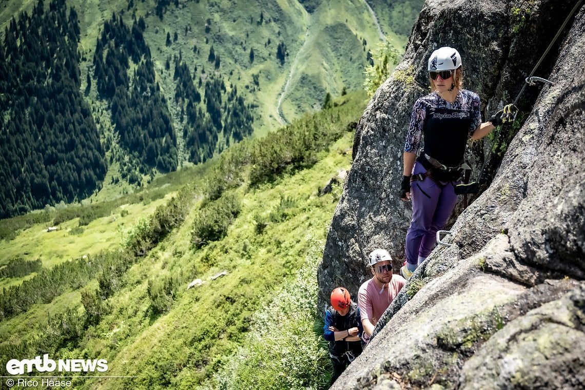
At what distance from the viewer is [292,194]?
77.2 ft

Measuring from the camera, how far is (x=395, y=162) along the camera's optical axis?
9.22 metres

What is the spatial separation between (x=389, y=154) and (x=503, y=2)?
11.9 ft

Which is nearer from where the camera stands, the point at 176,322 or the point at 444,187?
the point at 444,187

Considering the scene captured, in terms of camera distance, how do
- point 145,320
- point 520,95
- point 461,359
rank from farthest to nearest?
point 145,320 > point 520,95 > point 461,359

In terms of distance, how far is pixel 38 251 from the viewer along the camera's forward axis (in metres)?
73.8

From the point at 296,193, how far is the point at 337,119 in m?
12.2

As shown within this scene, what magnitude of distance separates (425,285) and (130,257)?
24611 mm

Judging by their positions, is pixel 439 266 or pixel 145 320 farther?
pixel 145 320

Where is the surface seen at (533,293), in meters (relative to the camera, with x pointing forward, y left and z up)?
(3.50, -2.08, -0.85)

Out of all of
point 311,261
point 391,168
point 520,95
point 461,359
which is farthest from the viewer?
point 311,261

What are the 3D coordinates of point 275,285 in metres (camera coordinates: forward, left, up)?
(16.03, 0.66, -3.55)

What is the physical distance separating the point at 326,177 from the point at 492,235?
19.2 meters

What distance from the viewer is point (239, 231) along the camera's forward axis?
2153 cm

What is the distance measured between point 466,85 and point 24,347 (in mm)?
26316

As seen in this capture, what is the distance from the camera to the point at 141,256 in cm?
2623

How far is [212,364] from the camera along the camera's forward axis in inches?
569

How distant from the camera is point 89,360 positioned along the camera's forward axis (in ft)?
61.9

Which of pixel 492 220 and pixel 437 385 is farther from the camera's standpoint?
pixel 492 220

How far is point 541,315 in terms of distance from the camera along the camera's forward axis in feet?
10.3

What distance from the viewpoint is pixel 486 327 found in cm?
350

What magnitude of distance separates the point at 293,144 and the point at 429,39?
19.7 m

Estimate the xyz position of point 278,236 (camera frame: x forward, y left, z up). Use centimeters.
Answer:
(1931, 65, -196)
